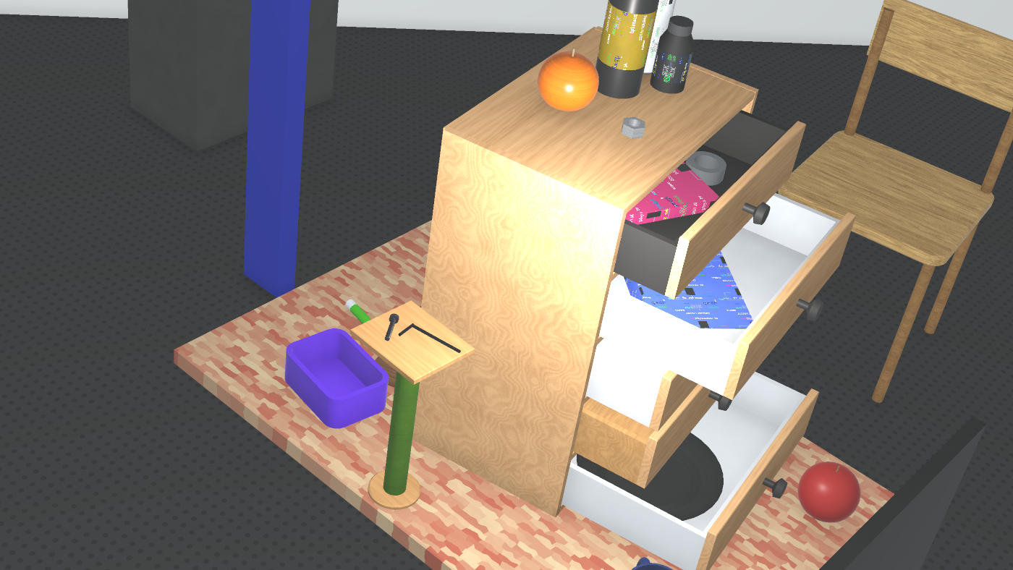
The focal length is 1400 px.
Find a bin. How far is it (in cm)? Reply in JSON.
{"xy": [336, 377], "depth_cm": 197.4}
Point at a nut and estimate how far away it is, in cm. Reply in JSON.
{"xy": [633, 127], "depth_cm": 165.3}
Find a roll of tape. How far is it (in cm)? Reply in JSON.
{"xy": [708, 166], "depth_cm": 180.4}
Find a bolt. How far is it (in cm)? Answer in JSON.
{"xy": [393, 321], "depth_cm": 167.2}
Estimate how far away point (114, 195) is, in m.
3.827
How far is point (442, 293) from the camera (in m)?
1.740
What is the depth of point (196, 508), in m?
2.965
